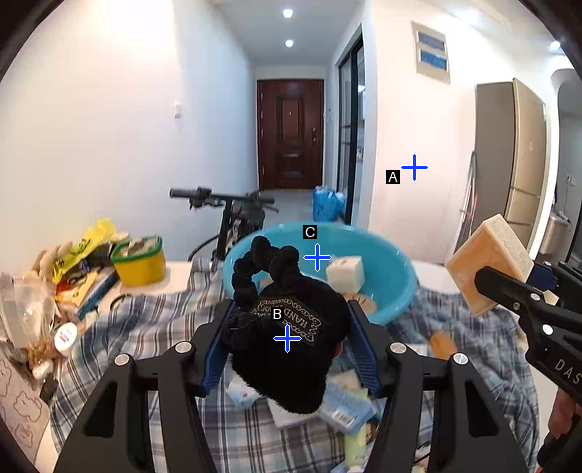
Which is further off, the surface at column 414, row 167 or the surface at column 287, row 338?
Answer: The surface at column 414, row 167.
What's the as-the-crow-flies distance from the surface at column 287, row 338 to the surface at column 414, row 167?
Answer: 169.0 centimetres.
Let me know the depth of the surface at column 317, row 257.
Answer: 53.0 centimetres.
